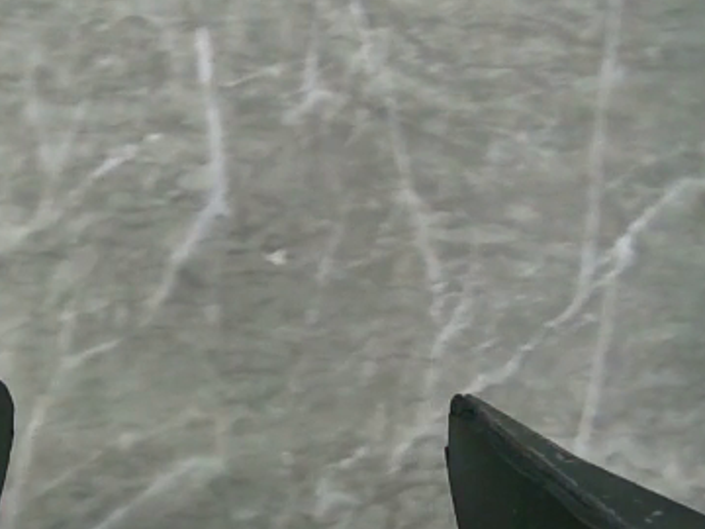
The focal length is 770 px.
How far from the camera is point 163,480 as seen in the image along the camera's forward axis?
350 millimetres

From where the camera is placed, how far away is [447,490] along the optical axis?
41.5cm

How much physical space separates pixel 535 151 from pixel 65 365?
0.308 m

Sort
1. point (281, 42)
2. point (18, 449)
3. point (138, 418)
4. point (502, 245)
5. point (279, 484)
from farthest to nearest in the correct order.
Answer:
point (502, 245) → point (281, 42) → point (279, 484) → point (138, 418) → point (18, 449)

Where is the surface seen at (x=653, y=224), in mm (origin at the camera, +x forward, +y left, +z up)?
(521, -191, 25)

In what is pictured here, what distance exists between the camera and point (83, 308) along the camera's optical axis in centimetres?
35.1

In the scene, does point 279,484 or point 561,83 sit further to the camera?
point 561,83

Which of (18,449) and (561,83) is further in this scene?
(561,83)

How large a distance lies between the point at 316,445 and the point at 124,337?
4.40 inches

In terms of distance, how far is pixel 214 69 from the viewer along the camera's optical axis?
408 mm

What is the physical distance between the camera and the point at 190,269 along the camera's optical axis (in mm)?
378

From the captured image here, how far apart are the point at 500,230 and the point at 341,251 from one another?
105mm

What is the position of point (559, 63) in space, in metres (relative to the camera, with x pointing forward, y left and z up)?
(0.515, -0.129, 0.126)

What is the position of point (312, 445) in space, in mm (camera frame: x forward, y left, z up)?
(387, 21, -92)

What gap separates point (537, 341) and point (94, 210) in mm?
262

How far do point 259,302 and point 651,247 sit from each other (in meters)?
0.270

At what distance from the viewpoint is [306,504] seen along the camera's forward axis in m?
0.379

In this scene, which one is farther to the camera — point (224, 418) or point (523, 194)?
point (523, 194)

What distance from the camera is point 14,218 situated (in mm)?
346

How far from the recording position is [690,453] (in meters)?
0.495

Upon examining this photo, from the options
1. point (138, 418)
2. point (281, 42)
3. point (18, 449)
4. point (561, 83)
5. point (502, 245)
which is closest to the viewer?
point (18, 449)

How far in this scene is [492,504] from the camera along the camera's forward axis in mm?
123

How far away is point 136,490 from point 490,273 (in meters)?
0.235
